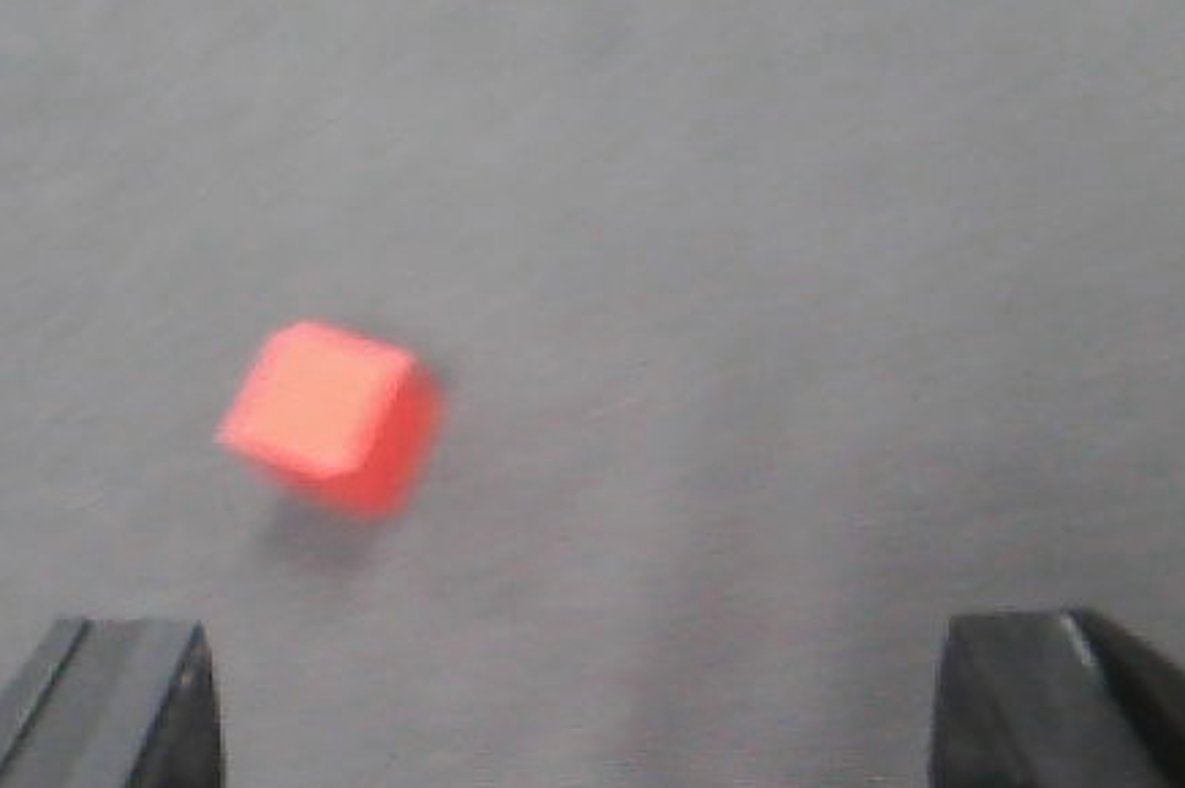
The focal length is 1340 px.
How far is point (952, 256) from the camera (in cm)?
37.1
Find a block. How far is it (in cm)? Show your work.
Location: (332, 414)
Endpoints: (299, 489), (373, 341)
Span in pixels = √((373 − 299)² + (489 − 341)²) = 165 px
True span ≈ 4.4 cm
Depth = focal length × true span / span in pixels = 1340 × 4.4 / 165 = 35.7 cm
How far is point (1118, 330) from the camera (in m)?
0.352
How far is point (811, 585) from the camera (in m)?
0.336
